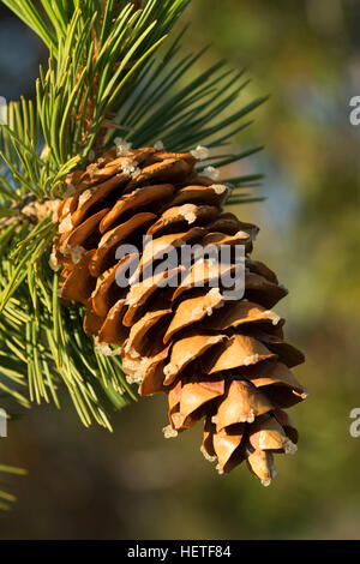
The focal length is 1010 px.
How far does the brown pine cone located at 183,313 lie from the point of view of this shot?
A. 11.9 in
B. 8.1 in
A

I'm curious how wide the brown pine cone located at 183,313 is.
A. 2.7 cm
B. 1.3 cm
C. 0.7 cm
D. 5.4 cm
D

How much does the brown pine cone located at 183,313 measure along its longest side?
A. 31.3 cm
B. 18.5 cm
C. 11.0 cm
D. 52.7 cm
C

